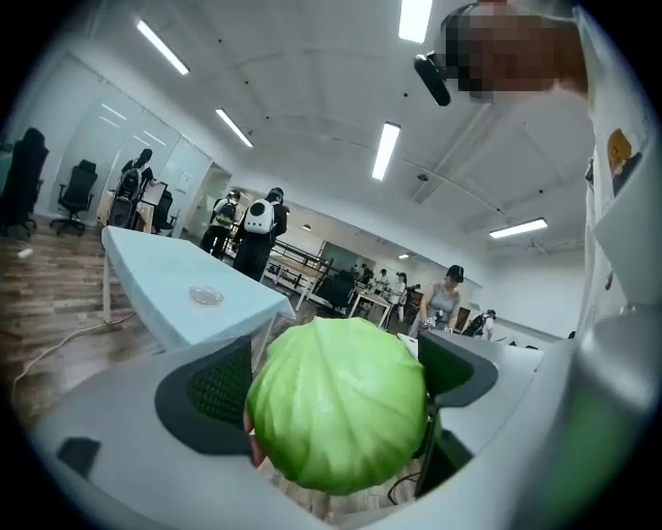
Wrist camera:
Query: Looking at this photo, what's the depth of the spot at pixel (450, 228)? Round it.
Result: ~12 feet
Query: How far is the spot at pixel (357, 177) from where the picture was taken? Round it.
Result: ~12 feet
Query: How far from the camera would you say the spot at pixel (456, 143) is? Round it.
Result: ~5 feet
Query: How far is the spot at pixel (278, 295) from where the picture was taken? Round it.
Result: ~4 feet
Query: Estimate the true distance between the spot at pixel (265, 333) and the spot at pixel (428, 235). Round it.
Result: ~14 feet
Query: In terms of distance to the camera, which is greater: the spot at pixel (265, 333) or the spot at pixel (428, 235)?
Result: the spot at pixel (428, 235)
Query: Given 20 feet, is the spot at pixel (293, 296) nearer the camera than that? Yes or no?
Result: yes
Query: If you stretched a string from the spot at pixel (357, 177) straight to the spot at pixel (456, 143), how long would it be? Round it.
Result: ~8 feet
